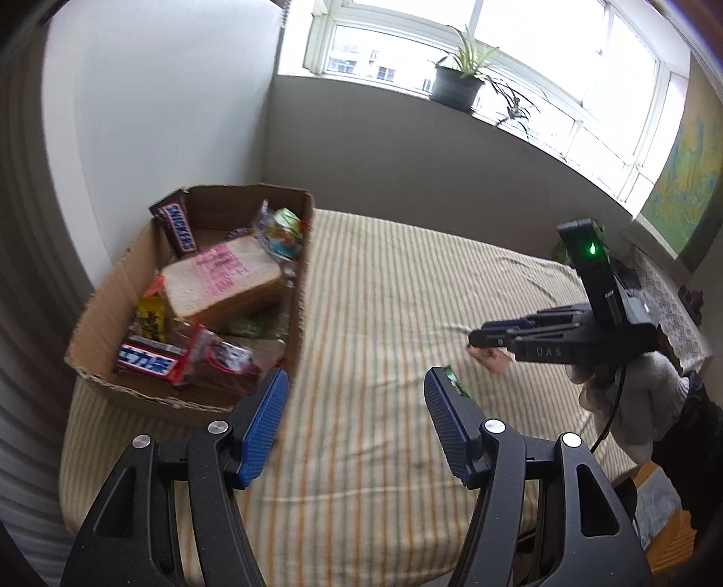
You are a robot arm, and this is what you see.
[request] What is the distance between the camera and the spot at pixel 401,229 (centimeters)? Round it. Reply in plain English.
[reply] Measured from the camera, the spot at pixel 401,229 is 40 centimeters away.
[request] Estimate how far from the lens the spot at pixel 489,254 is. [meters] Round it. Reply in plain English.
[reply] The z-distance from the camera to the spot at pixel 489,254 is 0.41 meters.
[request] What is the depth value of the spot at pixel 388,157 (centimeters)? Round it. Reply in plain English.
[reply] Measured from the camera, the spot at pixel 388,157 is 70 centimeters away.
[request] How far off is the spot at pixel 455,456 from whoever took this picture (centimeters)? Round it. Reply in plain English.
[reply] From the viewpoint of this photo, the spot at pixel 455,456 is 7 centimeters away.
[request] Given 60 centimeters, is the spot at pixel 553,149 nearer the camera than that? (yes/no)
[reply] No
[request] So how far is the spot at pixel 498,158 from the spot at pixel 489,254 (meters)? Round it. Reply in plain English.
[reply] The vector from the spot at pixel 498,158 to the spot at pixel 489,254 has a length of 0.49 meters.
